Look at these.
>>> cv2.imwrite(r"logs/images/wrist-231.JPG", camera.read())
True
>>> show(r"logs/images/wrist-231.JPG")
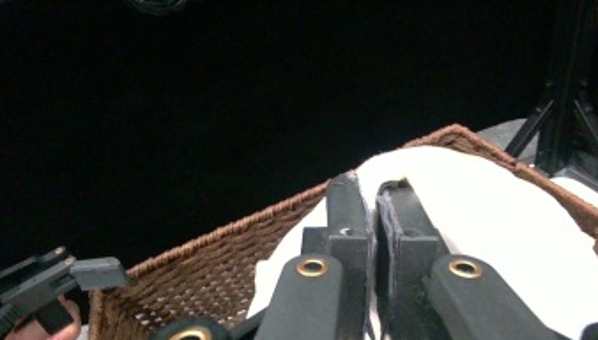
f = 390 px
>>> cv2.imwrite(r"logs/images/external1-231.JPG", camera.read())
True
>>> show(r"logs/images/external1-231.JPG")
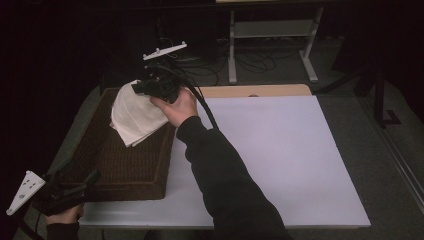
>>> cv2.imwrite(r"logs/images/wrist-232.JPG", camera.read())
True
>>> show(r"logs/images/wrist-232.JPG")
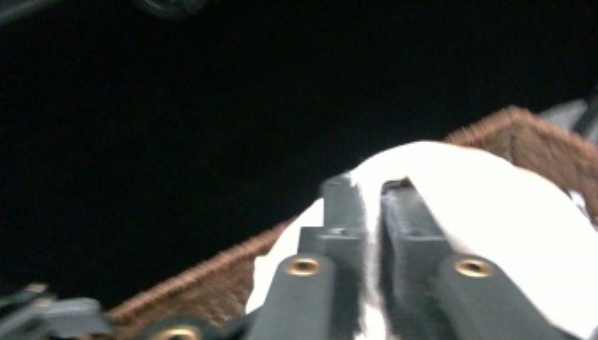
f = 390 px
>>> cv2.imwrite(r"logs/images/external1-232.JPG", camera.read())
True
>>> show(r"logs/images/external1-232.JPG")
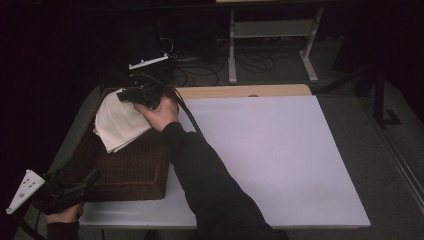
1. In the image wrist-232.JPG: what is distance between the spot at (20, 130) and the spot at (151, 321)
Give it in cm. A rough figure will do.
approx 69cm
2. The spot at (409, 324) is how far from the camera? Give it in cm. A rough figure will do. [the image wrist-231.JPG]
I'd estimate 7cm.
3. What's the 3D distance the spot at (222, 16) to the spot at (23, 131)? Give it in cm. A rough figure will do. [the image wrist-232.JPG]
They're about 46cm apart.
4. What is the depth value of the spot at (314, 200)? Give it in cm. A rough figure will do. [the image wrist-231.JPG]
38cm from the camera.
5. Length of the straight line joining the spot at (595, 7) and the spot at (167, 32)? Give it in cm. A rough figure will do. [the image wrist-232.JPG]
Around 115cm.
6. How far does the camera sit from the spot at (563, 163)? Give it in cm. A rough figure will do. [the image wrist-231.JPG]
The spot at (563, 163) sits about 132cm away.
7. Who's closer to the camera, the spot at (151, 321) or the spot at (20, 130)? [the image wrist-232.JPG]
The spot at (151, 321) is nearer the lens.
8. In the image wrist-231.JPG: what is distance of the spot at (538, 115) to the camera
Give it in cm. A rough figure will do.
Roughly 122cm from the viewpoint.
